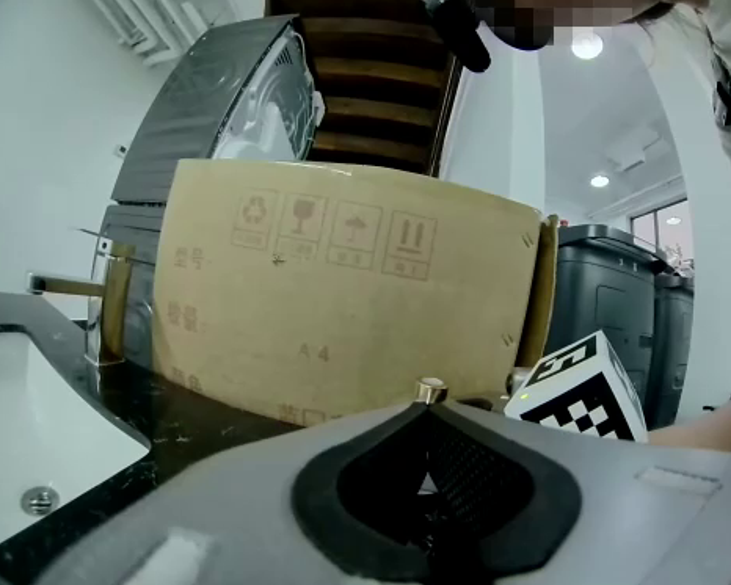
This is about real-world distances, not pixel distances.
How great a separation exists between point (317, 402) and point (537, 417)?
23.4 cm

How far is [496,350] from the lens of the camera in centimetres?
24.1

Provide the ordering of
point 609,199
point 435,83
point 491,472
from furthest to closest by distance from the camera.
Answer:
point 609,199 > point 435,83 > point 491,472

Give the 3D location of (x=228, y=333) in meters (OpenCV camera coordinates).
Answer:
(-0.167, 0.048, 0.278)

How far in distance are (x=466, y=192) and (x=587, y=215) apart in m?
7.508

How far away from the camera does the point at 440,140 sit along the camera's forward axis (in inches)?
54.92

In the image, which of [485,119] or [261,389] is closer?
[261,389]

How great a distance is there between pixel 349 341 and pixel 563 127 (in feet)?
19.556

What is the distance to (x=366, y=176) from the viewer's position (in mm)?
243

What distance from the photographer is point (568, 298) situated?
1.684 ft

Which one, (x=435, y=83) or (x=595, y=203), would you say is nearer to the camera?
(x=435, y=83)

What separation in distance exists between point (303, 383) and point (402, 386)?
4.45 inches

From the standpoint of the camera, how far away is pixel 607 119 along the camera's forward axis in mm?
2369

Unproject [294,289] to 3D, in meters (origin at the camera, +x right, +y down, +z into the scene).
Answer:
(-0.078, -0.003, 0.262)

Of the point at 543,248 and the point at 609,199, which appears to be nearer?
the point at 543,248

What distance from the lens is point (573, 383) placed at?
8.5 centimetres

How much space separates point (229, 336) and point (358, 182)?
0.231 metres

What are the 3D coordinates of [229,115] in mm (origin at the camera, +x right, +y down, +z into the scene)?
(-433, -517, 595)

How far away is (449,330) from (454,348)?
23mm

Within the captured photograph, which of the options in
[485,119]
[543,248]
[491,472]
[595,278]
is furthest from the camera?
[485,119]

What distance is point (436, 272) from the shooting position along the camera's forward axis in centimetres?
24.2

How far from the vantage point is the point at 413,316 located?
0.815 ft

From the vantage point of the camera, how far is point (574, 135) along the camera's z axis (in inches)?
124.26
